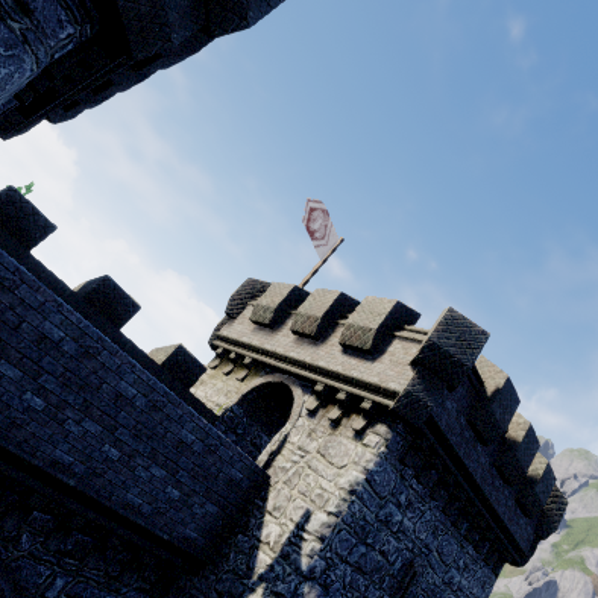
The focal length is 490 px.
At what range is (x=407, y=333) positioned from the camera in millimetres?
13687

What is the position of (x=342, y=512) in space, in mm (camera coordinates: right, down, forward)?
(1090, 5157, 11315)

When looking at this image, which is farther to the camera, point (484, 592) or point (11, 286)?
point (484, 592)

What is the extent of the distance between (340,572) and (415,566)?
3.08 metres

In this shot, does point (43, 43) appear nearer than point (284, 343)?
Yes

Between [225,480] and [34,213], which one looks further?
[34,213]

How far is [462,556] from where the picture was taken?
14.7m

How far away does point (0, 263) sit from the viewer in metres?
9.35

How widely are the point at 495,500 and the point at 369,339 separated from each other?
22.8ft

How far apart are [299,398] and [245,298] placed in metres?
6.60

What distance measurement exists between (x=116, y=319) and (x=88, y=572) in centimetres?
658

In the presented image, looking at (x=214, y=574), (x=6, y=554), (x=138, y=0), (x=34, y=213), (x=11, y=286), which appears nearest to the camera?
(x=138, y=0)

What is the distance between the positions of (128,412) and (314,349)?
632 centimetres

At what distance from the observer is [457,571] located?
577 inches

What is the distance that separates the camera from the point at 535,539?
16.9m

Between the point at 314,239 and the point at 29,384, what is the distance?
1327cm

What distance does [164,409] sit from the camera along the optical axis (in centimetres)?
1133

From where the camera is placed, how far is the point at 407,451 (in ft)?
40.3

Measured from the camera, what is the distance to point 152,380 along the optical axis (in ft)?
36.5

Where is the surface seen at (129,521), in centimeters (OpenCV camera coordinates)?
(-363, 496, 1106)

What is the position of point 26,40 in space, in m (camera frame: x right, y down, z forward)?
(-3.32, -3.20, 6.87)

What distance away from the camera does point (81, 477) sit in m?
10.4

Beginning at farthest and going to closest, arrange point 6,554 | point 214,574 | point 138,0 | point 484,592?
1. point 484,592
2. point 214,574
3. point 6,554
4. point 138,0
